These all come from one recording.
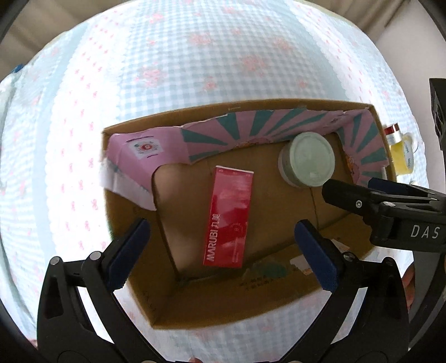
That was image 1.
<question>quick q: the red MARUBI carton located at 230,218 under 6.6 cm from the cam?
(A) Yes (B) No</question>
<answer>(B) No</answer>
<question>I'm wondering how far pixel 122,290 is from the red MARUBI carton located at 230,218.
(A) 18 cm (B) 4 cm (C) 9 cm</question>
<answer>(A) 18 cm</answer>
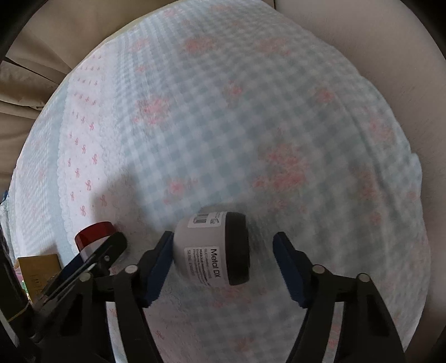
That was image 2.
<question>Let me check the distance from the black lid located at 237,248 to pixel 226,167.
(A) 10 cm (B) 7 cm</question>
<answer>(B) 7 cm</answer>
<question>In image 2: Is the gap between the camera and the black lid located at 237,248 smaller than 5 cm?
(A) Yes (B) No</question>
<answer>(B) No</answer>
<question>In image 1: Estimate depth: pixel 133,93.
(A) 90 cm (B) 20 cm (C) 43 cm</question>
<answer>(B) 20 cm</answer>
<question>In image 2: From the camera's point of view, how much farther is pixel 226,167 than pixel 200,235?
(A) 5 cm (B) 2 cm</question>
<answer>(A) 5 cm</answer>
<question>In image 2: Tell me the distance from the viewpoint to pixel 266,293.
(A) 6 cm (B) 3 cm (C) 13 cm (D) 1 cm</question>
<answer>(C) 13 cm</answer>
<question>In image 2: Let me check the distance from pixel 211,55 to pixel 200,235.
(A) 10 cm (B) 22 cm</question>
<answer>(B) 22 cm</answer>
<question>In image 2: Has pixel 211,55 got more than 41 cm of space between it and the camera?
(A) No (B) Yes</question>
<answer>(A) No</answer>
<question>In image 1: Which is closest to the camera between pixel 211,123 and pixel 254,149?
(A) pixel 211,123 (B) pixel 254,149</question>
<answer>(A) pixel 211,123</answer>
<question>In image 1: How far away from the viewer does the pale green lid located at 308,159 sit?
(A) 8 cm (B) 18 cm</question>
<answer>(B) 18 cm</answer>
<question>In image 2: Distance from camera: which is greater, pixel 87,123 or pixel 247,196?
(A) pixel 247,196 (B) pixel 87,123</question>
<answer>(B) pixel 87,123</answer>
